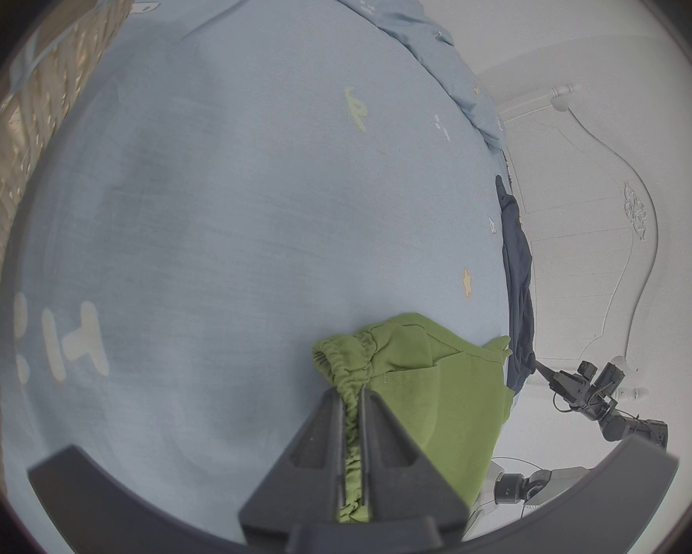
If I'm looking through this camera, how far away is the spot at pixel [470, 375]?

Its depth is about 188 millimeters.

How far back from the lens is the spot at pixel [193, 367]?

Looks like 66 millimeters.

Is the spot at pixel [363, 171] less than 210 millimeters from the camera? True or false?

True.

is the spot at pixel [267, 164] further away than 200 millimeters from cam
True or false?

False.

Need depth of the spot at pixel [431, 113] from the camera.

It's about 247 millimeters away.

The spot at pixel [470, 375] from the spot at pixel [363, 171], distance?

Somewhere around 230 millimeters.

